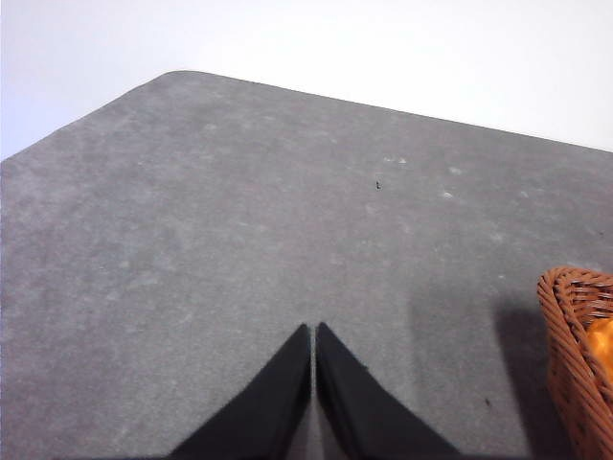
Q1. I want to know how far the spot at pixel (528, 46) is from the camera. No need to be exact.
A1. around 26 inches

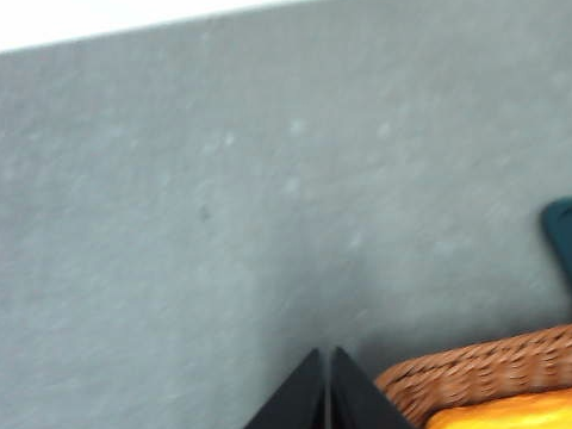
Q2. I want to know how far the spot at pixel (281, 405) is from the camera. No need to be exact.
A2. around 4 inches

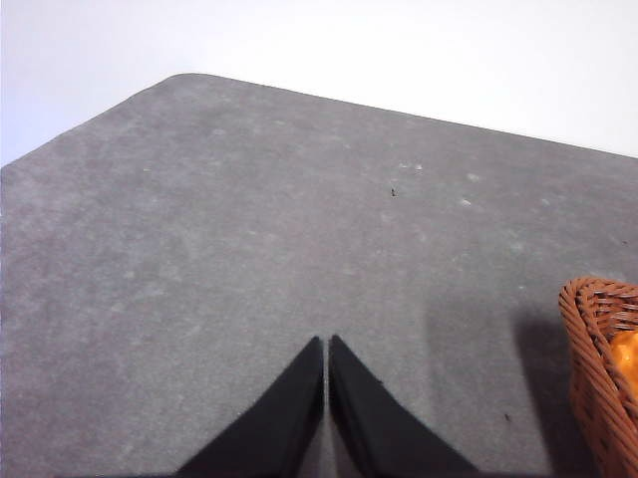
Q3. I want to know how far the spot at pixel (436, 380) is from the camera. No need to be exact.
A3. around 11 inches

